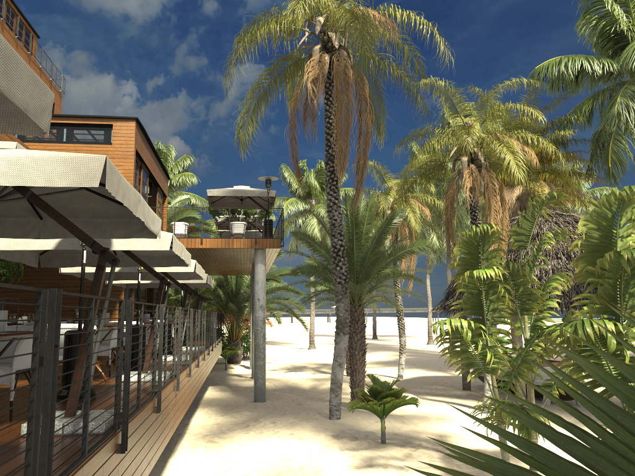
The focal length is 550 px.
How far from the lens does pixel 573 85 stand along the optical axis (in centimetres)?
2399

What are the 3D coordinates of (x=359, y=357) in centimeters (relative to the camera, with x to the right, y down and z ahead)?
(122, 372, 1574)

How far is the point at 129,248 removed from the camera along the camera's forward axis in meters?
6.70

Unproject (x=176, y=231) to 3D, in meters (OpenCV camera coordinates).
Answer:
(-4.85, 0.14, 18.89)

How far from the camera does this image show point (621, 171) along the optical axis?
20647mm

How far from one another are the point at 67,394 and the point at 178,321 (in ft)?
7.05

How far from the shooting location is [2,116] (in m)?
2.48

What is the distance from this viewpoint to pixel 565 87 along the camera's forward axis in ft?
83.5

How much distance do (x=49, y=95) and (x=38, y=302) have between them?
958 millimetres

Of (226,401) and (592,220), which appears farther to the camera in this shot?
(226,401)

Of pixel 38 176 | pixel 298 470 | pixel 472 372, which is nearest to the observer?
pixel 38 176

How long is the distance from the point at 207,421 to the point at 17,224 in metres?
9.64

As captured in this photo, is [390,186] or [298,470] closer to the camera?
[298,470]

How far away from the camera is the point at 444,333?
290 inches

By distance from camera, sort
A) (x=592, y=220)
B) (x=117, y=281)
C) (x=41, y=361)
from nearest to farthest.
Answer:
(x=41, y=361)
(x=592, y=220)
(x=117, y=281)

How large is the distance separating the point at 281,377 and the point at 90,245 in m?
19.3

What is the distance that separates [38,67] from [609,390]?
35677 mm

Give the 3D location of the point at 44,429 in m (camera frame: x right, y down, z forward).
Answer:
(-1.24, 0.92, 2.50)

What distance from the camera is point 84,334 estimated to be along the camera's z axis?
4.40 metres

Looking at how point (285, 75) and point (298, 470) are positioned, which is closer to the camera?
point (298, 470)

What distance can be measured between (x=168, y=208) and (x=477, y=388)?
2159 cm

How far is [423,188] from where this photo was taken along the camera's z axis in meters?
19.0

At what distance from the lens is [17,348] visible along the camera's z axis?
186 inches
